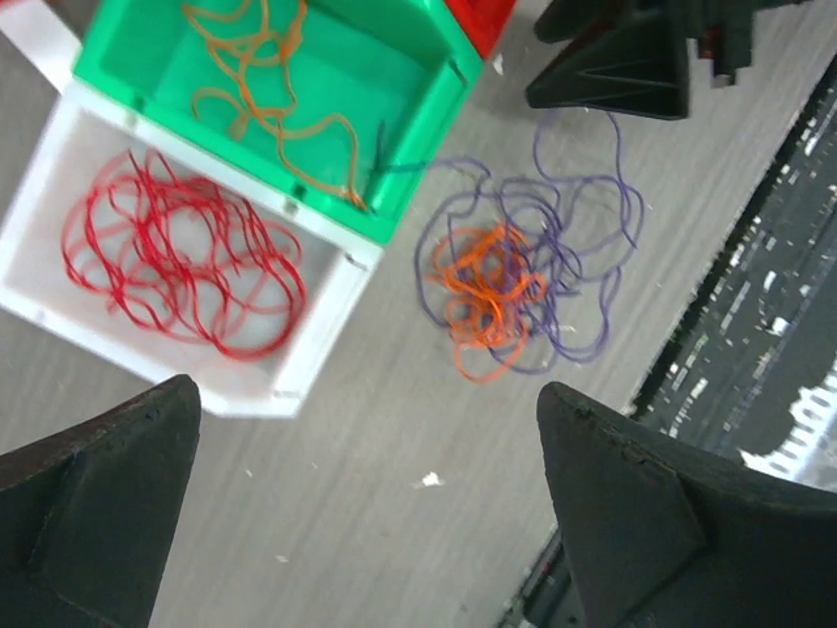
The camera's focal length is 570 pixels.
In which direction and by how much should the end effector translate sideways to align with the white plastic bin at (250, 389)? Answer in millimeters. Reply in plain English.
Best guess: 71 mm left.

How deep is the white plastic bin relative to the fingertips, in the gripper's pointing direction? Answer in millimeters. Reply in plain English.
I'd say 101 mm.

